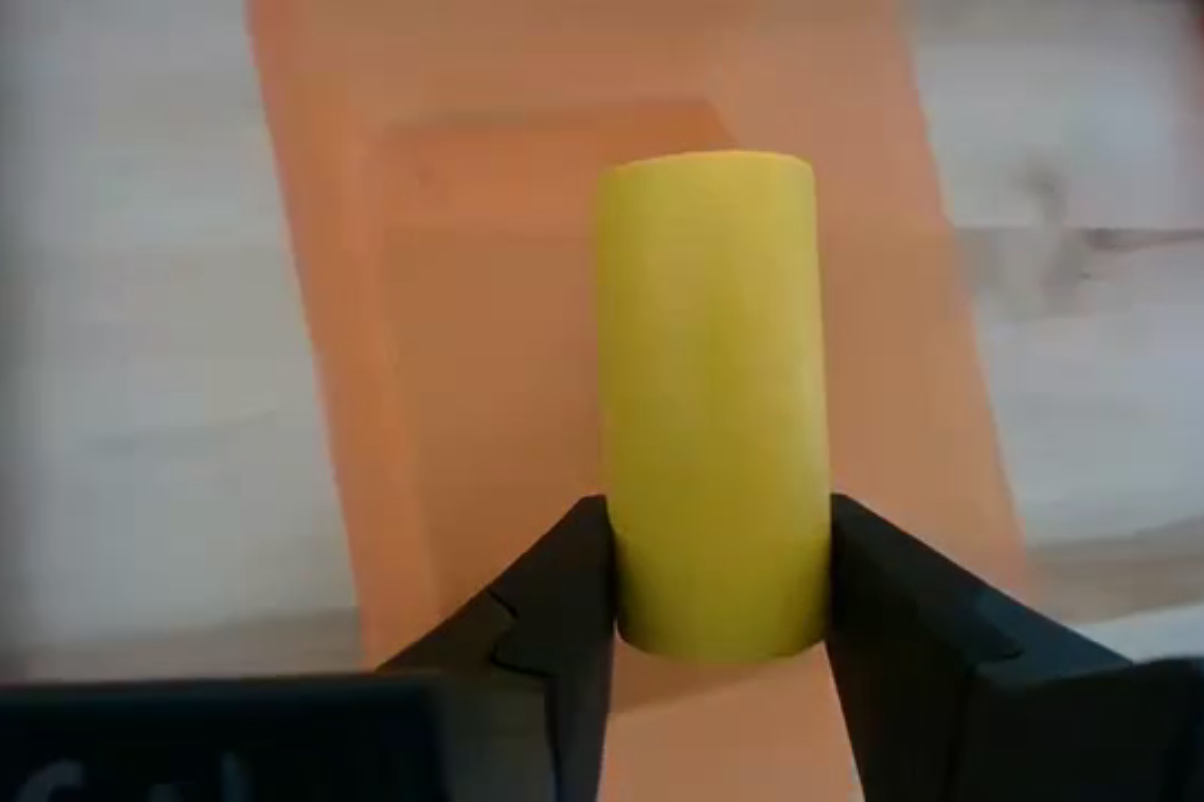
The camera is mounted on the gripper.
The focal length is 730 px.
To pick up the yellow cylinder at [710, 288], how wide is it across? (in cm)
3 cm

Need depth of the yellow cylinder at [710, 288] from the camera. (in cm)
9 cm

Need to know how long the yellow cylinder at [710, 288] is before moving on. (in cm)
6 cm

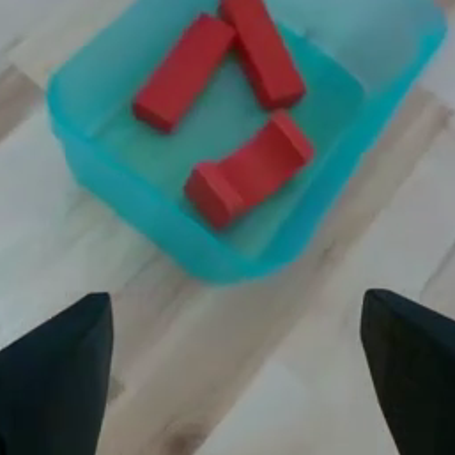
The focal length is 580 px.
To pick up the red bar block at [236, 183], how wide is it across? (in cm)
3 cm

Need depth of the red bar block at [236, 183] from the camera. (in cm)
30 cm

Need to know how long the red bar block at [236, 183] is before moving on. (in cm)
7 cm

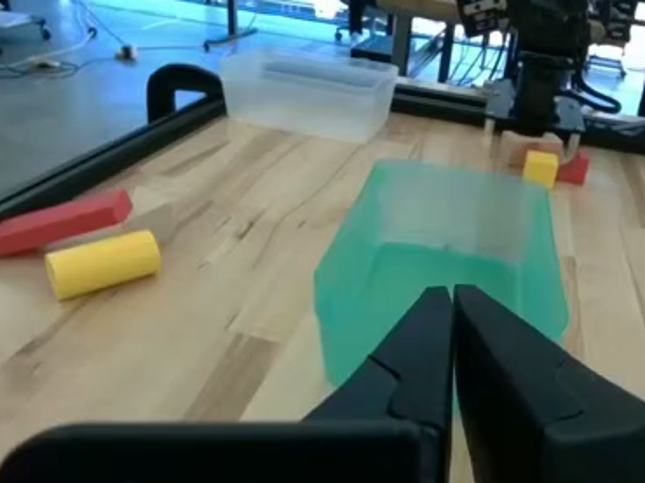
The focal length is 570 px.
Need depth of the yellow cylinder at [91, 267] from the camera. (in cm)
34 cm

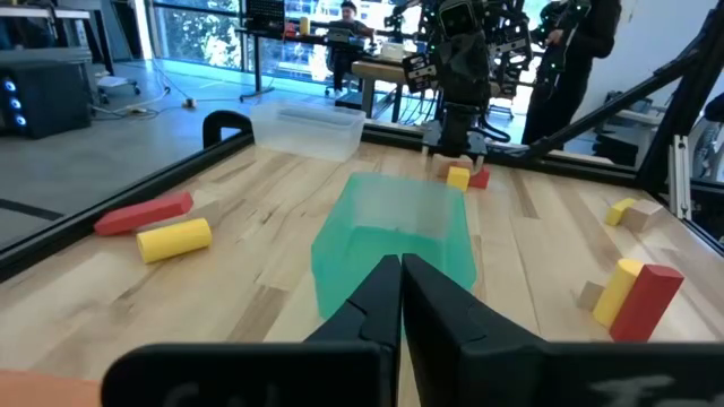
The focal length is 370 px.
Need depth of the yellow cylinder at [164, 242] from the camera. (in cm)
34 cm

